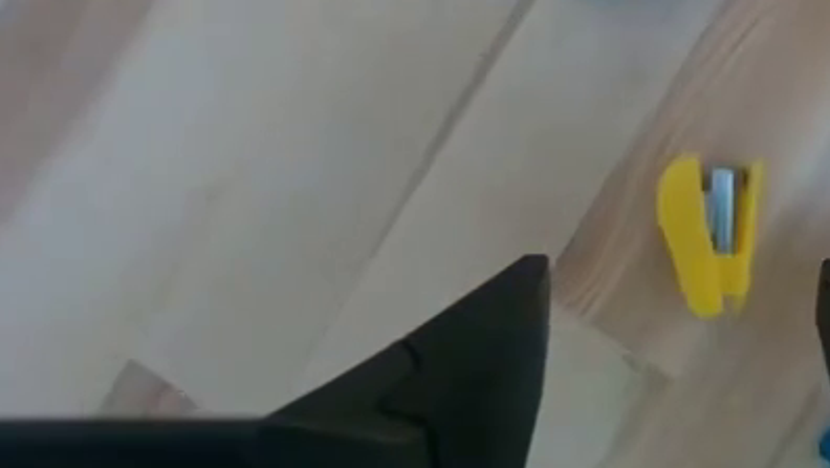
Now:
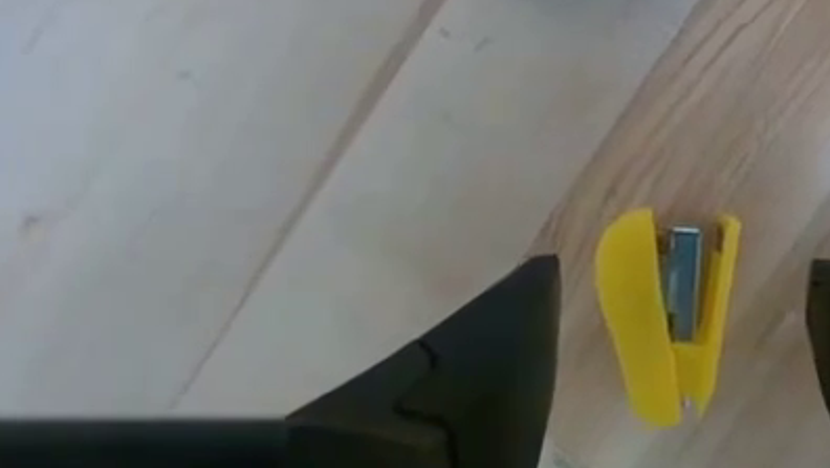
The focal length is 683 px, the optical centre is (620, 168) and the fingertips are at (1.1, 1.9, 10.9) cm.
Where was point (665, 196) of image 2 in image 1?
[705, 147]
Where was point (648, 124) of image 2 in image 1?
[688, 96]
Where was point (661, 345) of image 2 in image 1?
[707, 256]
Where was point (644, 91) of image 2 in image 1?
[684, 71]
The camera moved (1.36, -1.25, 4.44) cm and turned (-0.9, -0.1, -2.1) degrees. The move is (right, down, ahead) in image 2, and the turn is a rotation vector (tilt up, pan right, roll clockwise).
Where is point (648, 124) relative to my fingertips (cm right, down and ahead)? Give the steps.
In image 1: (688, 96)
Lens distortion: small
Corrected for the turn = (688, 96) rotated by (0.9, 0.1, 2.1) degrees = (692, 88)
Shift in x = 692 - 648 = 44 px
Pixels from centre = 692 - 620 = 72 px
Depth = (focal length * move right - pixels from centre * move ahead) / shift = (683 * 1.36 - 72 * 4.44) / 44 = (928.88 - 319.68) / 44 = 609.2 / 44 = 13.8 cm
Right of the camera = (x - centre x) * depth / focal length = (648 - 620) * 13.8 / 683 = 0.6 cm
Down from the camera = (y - centre y) * depth / focal length = (124 - 168) * 13.8 / 683 = -0.9 cm
From the fingertips = (right, down, depth) - fingertips = (0.6, -0.9, 13.8) - (1.1, 1.9, 10.9) = (-0.5, -2.8, 2.9) cm
Between the fingers? no
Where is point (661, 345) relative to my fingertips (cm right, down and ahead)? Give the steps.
In image 1: (707, 256)
Lens distortion: small
Corrected for the turn = (707, 256) rotated by (0.9, 0.1, 2.1) degrees = (705, 248)
Shift in y = 248 - 345 = -97 px
Pixels from centre = 248 - 168 = 80 px
Depth = (focal length * move down - pixels from centre * move ahead) / shift = (683 * (-1.25) - 80 * 4.44) / (-97) = (-853.75 - 355.2) / (-97) = -1208.95 / (-97) = 12.5 cm
Right of the camera = (x - centre x) * depth / focal length = (661 - 620) * 12.5 / 683 = 0.8 cm
Down from the camera = (y - centre y) * depth / focal length = (345 - 168) * 12.5 / 683 = 3.2 cm
From the fingertips = (right, down, depth) - fingertips = (0.8, 3.2, 12.5) - (1.1, 1.9, 10.9) = (-0.3, 1.3, 1.6) cm
Between the fingers? no
